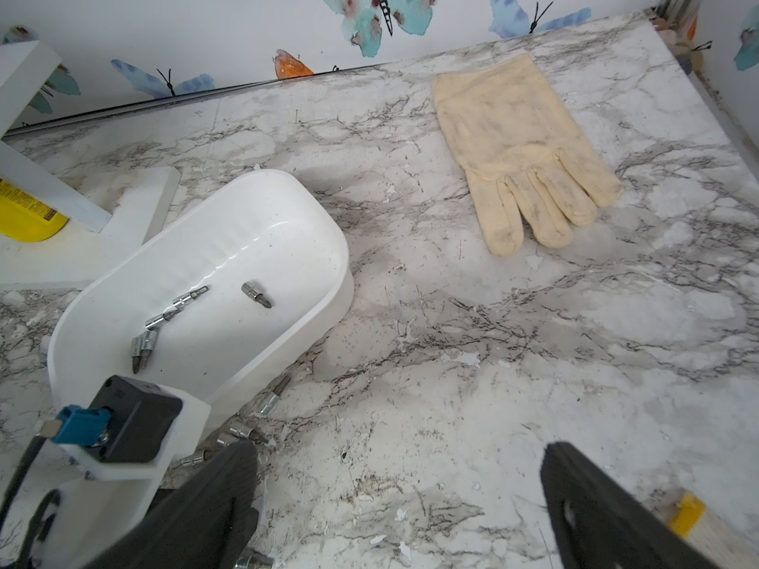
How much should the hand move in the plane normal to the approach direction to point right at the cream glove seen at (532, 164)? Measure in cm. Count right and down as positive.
(14.2, -4.2)

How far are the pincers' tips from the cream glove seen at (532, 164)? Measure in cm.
31.8

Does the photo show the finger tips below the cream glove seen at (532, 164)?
yes

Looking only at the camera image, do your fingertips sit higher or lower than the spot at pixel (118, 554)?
higher

